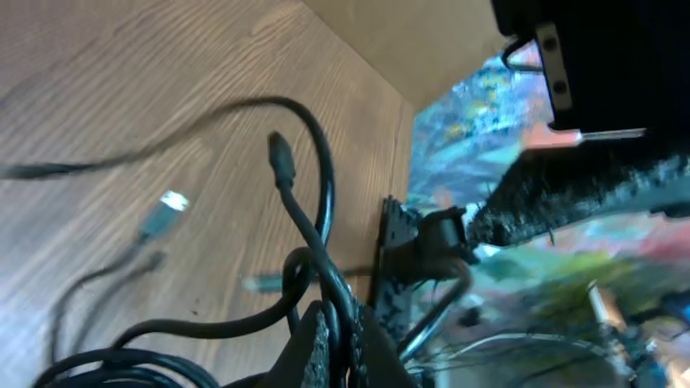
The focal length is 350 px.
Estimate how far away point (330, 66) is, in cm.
77.4
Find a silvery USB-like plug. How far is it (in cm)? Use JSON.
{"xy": [165, 212], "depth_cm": 39.0}
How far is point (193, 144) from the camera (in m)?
0.45
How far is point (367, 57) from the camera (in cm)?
89.3
